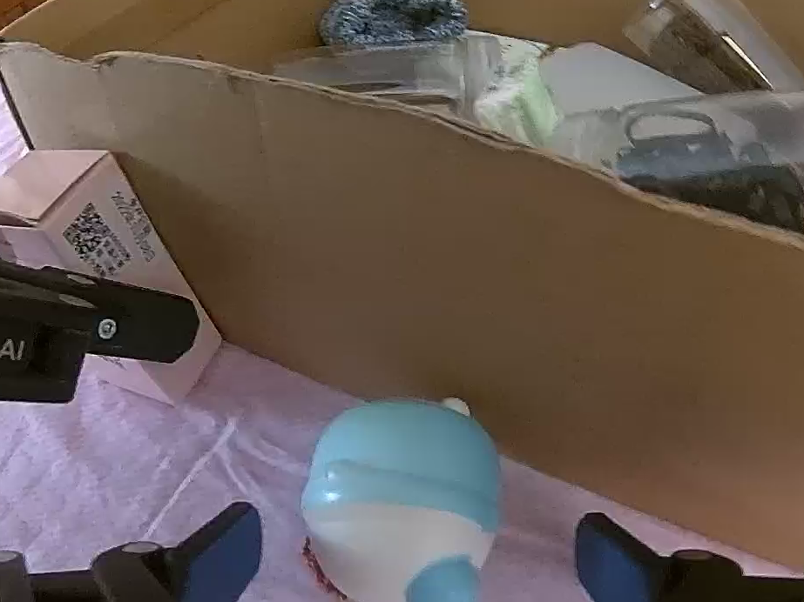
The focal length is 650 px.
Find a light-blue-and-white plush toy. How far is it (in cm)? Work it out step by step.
Position in the image: (399, 504)
Opposite edges: (306, 521), (499, 518)
Apparent size = √((499 - 306)² + (521 - 518)²) = 193 px
True size ≈ 4.1 cm
Distance = focal length · true size / apparent size = 650 · 4.1 / 193 = 13.8 cm
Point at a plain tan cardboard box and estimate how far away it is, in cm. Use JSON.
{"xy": [762, 390], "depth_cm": 10.3}
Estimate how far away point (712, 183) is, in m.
0.15
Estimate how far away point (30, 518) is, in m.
0.17
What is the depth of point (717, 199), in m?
0.15
